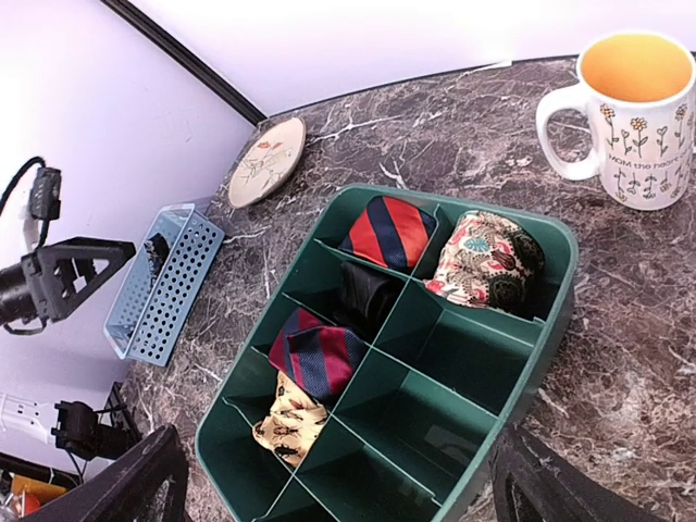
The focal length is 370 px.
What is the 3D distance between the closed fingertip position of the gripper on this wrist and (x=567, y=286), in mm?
160

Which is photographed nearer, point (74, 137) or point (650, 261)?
point (650, 261)

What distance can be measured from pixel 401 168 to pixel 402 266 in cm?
19.1

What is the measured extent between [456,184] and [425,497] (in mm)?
303

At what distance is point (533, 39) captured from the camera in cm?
38.1

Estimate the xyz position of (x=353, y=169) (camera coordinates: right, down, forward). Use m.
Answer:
(0.022, -0.128, 0.505)

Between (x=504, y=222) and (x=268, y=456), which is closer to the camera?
(x=504, y=222)

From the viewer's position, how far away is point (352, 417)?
274 mm

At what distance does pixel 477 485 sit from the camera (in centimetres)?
20.6

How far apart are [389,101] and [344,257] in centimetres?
30.8

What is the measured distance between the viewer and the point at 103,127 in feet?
2.12

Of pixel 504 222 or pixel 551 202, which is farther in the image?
pixel 551 202

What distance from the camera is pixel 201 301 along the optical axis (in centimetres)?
60.7

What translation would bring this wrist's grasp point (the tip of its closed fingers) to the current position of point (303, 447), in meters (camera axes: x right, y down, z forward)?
(-0.028, 0.098, 0.182)

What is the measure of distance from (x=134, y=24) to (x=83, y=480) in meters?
1.05

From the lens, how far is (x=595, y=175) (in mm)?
252

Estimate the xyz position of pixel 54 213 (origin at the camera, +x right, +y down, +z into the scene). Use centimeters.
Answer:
(-28.4, -4.8, 29.7)

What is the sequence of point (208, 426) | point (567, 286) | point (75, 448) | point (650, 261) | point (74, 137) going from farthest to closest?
point (74, 137) → point (75, 448) → point (208, 426) → point (650, 261) → point (567, 286)

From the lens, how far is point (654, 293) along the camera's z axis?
8.13 inches

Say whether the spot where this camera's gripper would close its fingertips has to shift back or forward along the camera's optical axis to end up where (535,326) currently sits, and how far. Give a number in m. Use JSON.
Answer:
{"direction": "forward", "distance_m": 0.110}

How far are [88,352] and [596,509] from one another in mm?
878

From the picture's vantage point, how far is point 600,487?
0.06 metres

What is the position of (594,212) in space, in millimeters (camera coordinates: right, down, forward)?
(219, -42, 265)

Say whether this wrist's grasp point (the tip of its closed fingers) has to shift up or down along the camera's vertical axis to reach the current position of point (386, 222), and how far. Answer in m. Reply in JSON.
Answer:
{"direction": "up", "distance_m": 0.085}

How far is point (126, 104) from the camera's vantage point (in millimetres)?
671

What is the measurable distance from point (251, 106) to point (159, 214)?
0.35m

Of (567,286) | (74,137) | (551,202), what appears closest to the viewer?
(567,286)
